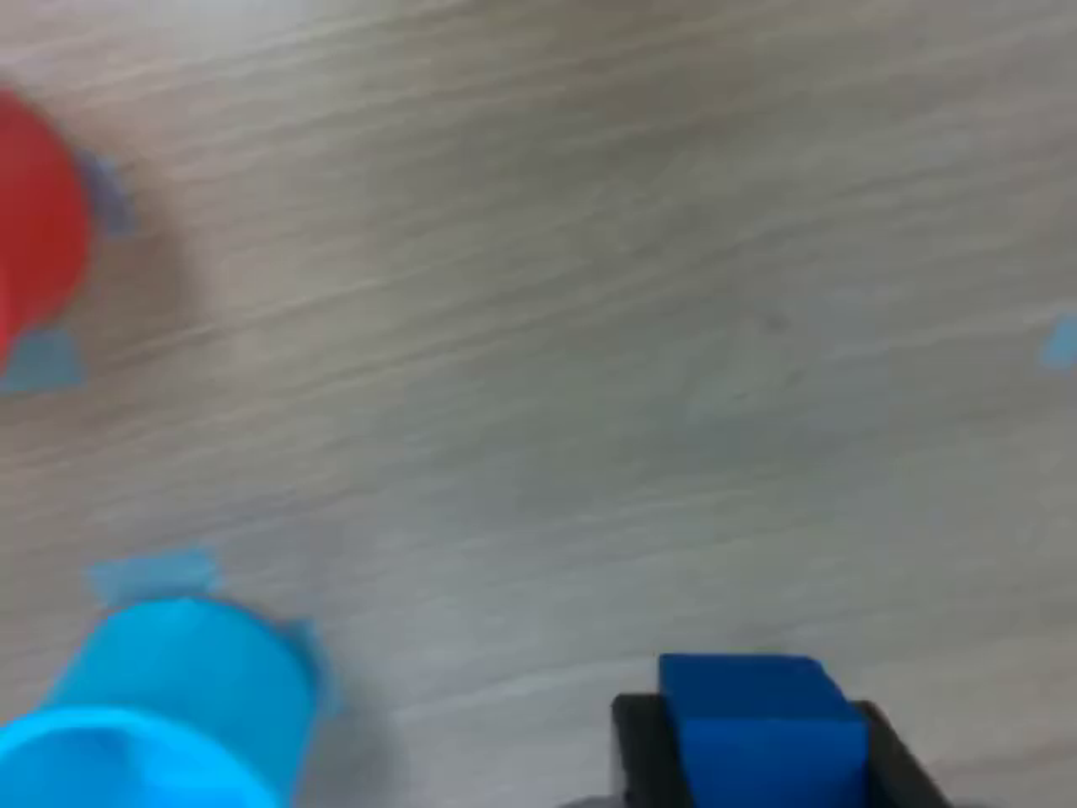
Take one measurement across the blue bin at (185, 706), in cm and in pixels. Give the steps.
Real span ≈ 9.0 cm
Edge pixels: (46, 702), (315, 702)
Span in the image = 315 - 46 = 269 px
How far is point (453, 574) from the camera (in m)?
0.354
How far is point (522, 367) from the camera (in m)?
0.323
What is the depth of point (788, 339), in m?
0.317
